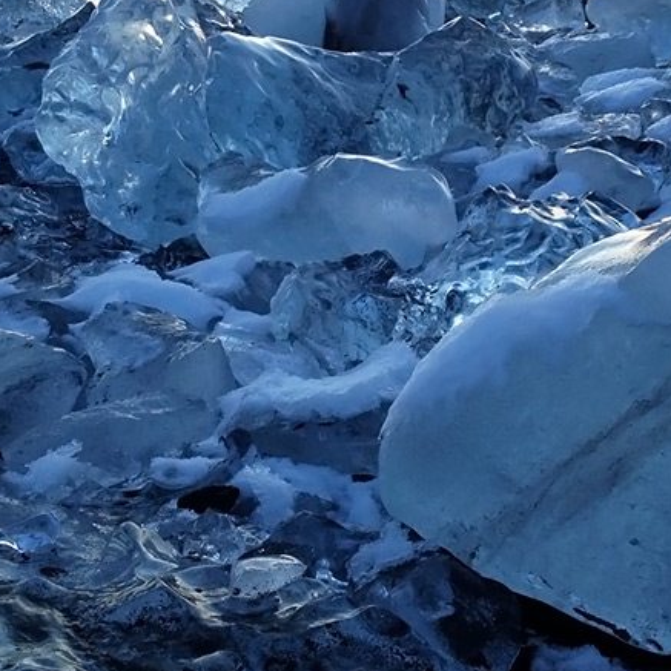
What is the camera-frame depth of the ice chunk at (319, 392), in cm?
168.2
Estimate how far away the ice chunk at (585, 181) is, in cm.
263.7
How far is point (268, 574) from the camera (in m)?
1.282
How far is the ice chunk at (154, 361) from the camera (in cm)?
182.2
